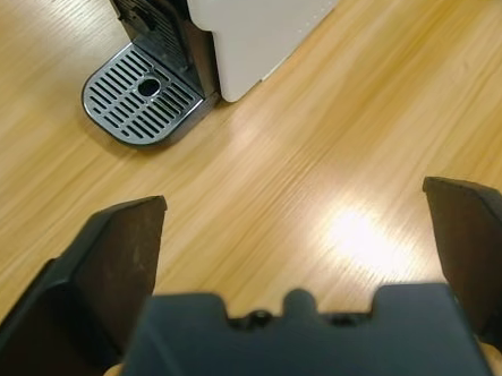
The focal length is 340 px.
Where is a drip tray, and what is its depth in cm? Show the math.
Location: (137, 101)
Edges: (97, 72), (185, 131)
Size in pixels = sqrt((185 - 97)^2 + (131 - 72)^2) = 106 px
Actual size ≈ 8.8 cm
Depth = focal length * actual size / size in pixels = 340 * 8.8 / 106 = 28.2 cm
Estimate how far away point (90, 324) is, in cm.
8.1
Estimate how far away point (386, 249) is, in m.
0.316
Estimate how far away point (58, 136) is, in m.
0.296
